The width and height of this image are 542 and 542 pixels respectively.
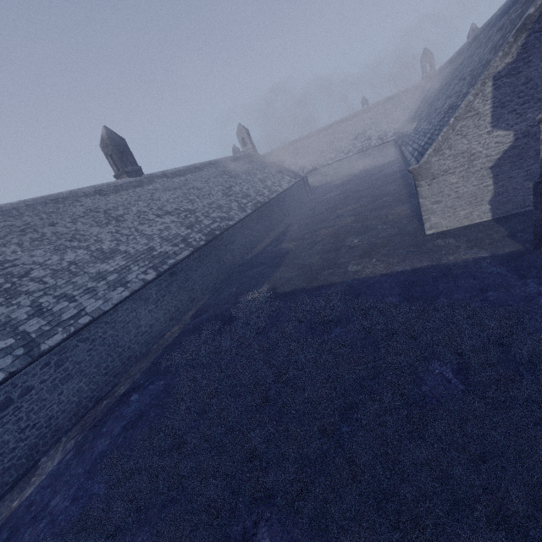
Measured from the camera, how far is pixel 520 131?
1058 centimetres

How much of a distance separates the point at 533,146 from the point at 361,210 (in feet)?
38.5

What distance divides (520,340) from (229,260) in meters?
16.9

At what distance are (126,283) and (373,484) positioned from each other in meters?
12.6

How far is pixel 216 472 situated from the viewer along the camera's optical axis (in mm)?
5883

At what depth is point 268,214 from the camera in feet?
90.9

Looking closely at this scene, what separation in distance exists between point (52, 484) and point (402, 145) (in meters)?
31.0

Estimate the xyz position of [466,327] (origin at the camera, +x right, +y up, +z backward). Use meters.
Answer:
(4.89, -1.41, -6.79)

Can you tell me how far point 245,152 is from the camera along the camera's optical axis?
39.6 m

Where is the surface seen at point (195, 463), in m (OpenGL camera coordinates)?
(-1.67, -4.25, -5.98)

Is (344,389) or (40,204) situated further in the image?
(40,204)

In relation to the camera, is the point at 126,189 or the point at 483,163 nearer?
the point at 483,163

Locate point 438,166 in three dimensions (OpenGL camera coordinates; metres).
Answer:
(7.31, 4.57, -11.84)

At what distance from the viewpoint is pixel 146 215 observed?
60.1ft

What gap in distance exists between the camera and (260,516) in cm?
489

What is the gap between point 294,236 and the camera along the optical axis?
22.5m

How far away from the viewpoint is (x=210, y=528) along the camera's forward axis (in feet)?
15.8

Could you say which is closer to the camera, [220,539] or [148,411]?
[220,539]

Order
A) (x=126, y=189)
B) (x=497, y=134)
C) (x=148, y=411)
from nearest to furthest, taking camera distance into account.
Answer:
(x=148, y=411)
(x=497, y=134)
(x=126, y=189)

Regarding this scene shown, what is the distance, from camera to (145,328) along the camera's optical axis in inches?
520

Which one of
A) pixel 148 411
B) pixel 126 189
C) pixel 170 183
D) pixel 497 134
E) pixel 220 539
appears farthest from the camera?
pixel 170 183

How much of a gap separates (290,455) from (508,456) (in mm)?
3606

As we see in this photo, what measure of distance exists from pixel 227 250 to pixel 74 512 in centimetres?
1568
